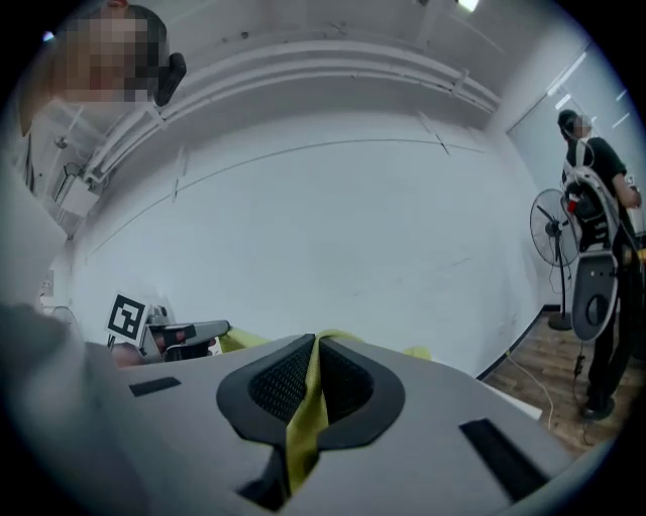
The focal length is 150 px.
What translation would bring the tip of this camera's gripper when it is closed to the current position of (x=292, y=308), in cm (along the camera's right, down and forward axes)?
(-15.5, 21.8, 67.3)

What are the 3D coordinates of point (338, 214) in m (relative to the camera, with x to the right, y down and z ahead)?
(0.094, -0.259, 0.876)

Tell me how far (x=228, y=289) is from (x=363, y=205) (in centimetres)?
94.6

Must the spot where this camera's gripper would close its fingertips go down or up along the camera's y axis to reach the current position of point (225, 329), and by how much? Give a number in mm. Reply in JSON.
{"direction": "down", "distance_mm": 77}

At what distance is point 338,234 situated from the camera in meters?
0.85

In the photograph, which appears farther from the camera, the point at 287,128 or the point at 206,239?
the point at 287,128

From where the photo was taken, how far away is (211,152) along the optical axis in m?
0.97

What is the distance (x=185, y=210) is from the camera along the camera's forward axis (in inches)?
34.34

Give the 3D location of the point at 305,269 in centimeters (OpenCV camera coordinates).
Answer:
(-9.4, 6.3, 81.8)

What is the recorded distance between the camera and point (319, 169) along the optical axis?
0.93m

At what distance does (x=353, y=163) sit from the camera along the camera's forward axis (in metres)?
0.94

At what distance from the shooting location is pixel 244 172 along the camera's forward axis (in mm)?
920

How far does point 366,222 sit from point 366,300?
0.45 metres

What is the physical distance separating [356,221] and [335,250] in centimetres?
21.9

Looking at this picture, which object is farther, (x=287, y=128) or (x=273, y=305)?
(x=287, y=128)

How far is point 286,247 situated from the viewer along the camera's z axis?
0.84 m

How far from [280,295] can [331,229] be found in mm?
467

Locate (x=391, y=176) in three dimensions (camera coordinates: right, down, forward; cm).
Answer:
(47.2, -56.0, 92.9)

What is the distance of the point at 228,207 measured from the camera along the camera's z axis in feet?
2.87

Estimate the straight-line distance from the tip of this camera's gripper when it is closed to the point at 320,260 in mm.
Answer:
723

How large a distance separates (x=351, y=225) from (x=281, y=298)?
0.57 m

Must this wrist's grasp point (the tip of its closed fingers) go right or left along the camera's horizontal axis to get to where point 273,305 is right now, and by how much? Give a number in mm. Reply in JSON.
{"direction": "left", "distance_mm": 260}

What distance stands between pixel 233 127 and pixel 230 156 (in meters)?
0.43

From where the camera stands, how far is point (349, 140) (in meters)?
0.98
